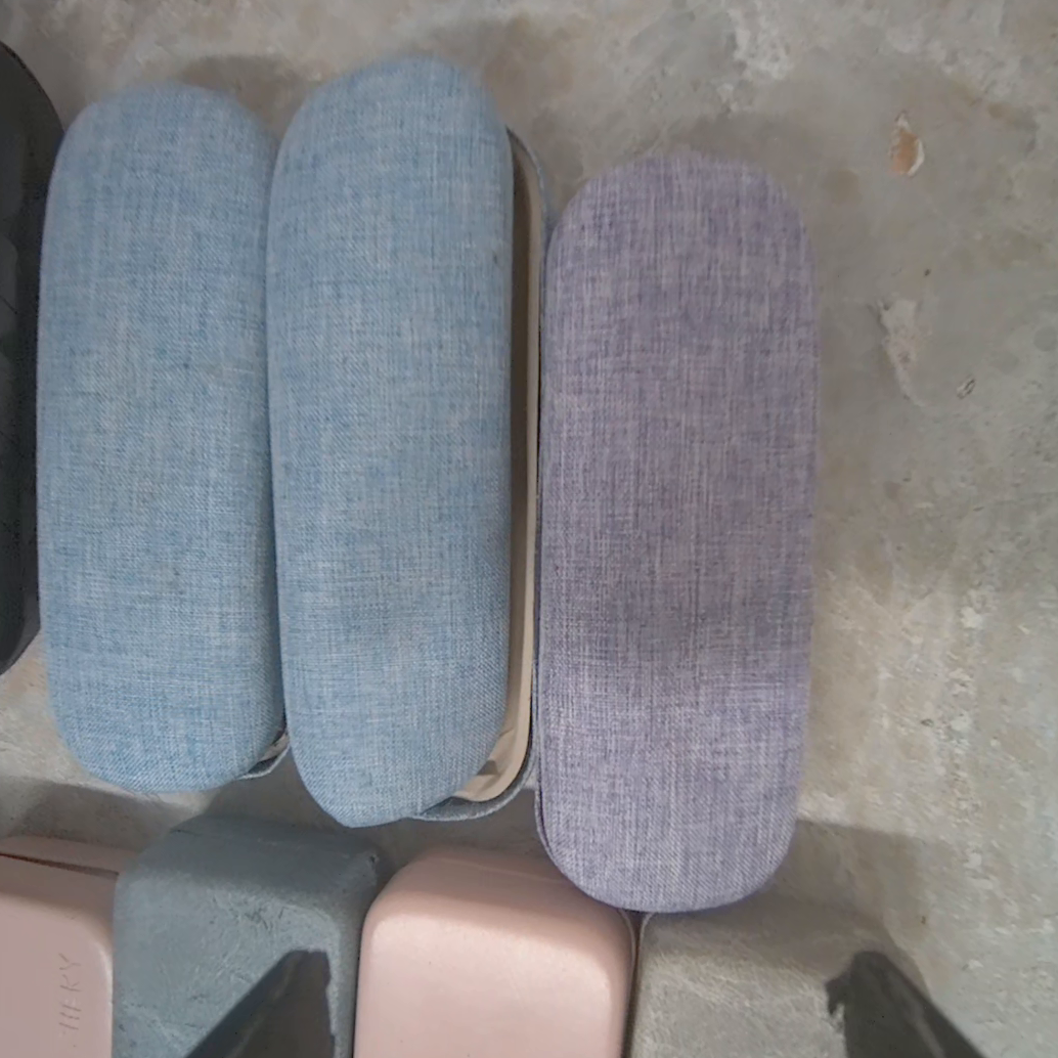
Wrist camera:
### Does the width of the lilac fabric case @ (680, 336) exceed 3 cm? True or false?
true

### Estimate depth: the lilac fabric case @ (680, 336). Report lengths in centimeters.
14.6

### Estimate how far from the lens the pink case @ (11, 920) is. Report lengths in centimeters.
19.0

### what's the real distance the pink case @ (11, 920) to the lilac fabric case @ (680, 336)
Report lengths in centimeters.
22.8

